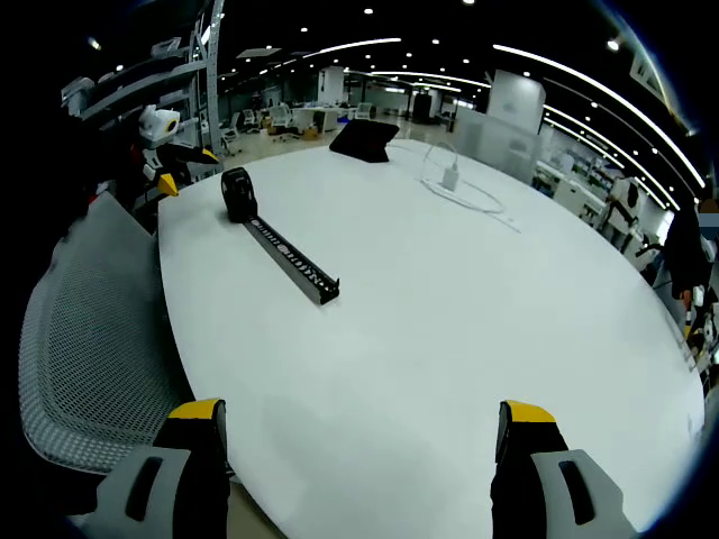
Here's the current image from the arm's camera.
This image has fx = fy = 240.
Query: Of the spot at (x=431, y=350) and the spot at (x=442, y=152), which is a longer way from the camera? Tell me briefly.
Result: I think the spot at (x=442, y=152).
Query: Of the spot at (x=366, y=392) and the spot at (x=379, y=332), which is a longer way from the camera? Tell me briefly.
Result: I think the spot at (x=379, y=332).
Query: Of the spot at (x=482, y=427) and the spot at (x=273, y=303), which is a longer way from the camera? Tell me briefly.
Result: I think the spot at (x=273, y=303).
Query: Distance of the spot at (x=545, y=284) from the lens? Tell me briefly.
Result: Roughly 28.4 centimetres from the viewpoint.
